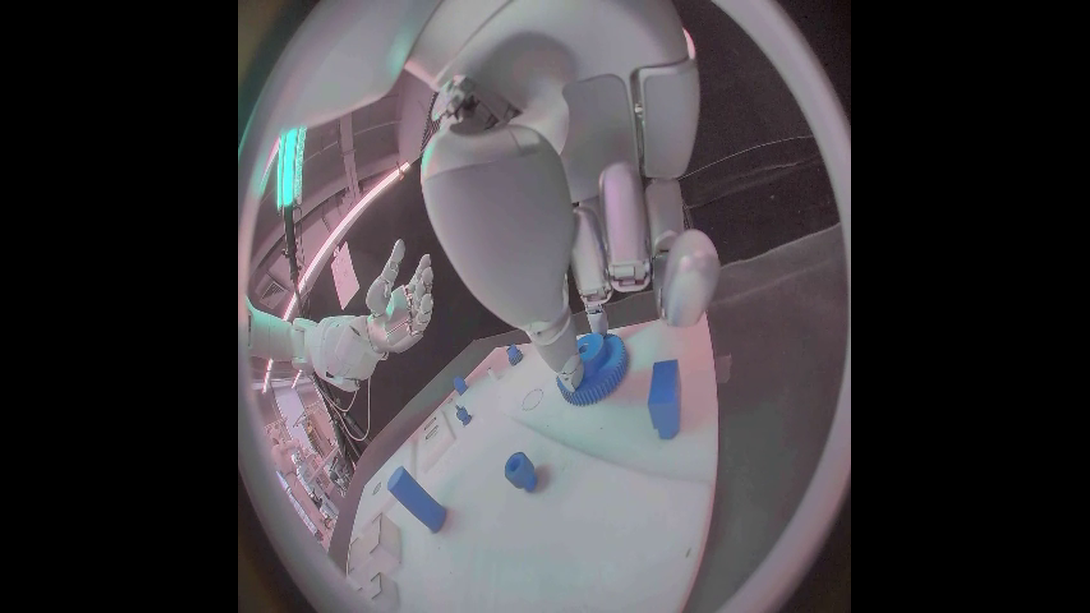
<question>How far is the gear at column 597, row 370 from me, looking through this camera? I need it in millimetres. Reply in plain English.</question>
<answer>Roughly 119 mm.</answer>
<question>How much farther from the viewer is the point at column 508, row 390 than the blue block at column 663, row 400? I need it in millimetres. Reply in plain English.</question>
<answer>The gap is 143 mm.</answer>
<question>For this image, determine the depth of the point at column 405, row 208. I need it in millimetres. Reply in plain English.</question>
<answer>792 mm, roughly.</answer>
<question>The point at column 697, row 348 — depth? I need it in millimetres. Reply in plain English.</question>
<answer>Looks like 90 mm.</answer>
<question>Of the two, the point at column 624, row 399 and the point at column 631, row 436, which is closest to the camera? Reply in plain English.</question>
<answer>The point at column 631, row 436 is nearer the lens.</answer>
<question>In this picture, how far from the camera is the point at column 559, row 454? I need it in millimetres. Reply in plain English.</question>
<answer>81 mm from the camera.</answer>
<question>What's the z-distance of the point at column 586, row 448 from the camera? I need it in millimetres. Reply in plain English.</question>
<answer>Depth: 86 mm.</answer>
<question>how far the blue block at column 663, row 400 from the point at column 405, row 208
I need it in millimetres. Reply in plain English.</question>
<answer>They're about 1310 mm apart.</answer>
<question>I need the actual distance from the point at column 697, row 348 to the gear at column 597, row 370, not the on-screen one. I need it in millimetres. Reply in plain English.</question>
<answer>Straight line: 73 mm.</answer>
